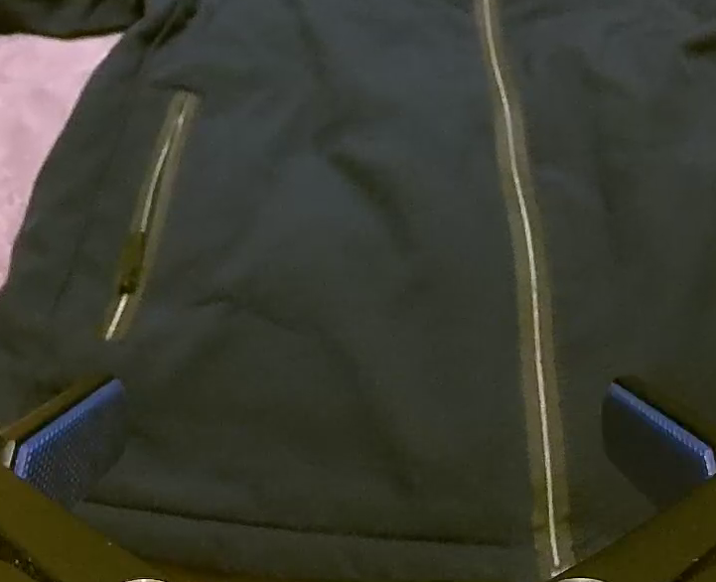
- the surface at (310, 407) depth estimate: 0.295 m
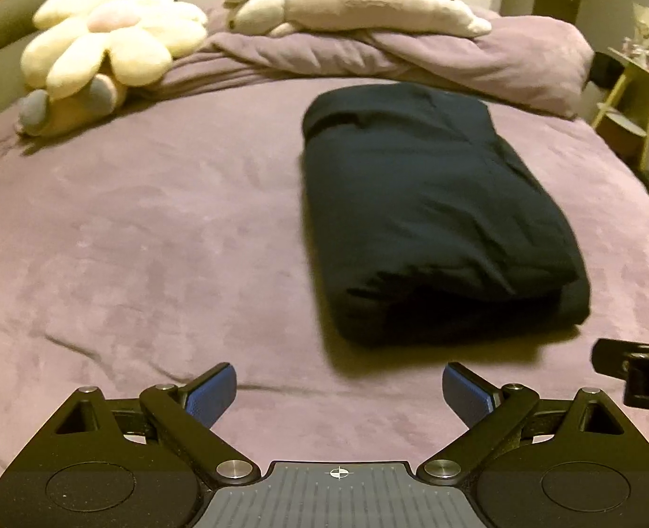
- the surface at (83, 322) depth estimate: 0.299 m
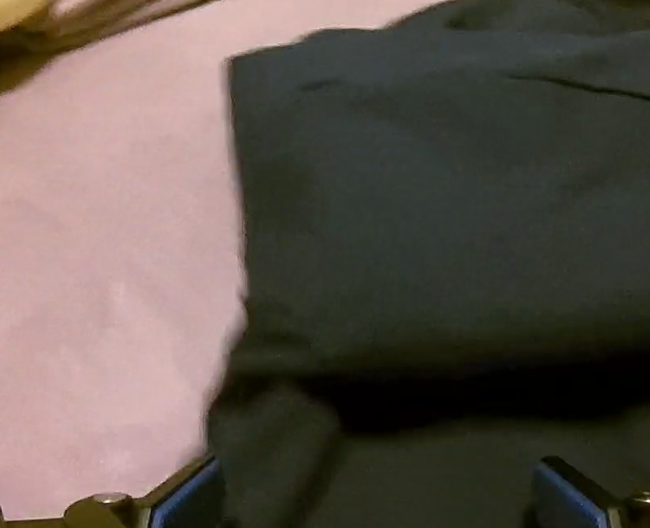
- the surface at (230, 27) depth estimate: 0.488 m
